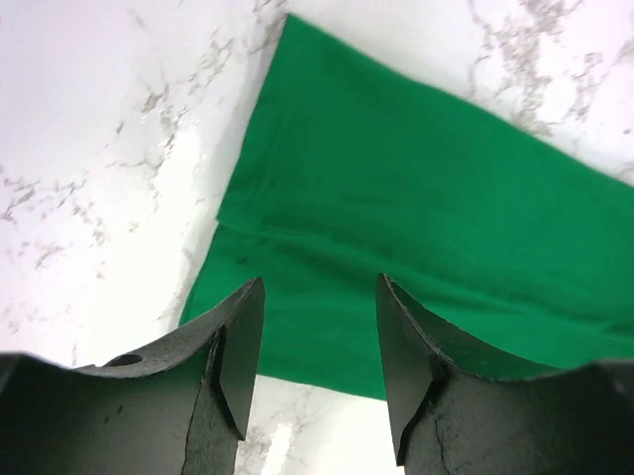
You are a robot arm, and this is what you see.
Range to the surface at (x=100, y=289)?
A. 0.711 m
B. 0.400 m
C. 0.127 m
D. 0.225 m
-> D
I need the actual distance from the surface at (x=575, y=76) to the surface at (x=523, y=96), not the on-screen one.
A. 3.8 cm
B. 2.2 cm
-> A
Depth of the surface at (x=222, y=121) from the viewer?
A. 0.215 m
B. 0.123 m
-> A
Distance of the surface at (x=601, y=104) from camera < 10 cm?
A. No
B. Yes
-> A
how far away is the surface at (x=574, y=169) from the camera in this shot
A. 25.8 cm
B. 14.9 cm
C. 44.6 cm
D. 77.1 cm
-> A
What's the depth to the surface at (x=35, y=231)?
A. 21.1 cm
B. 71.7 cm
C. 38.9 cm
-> A
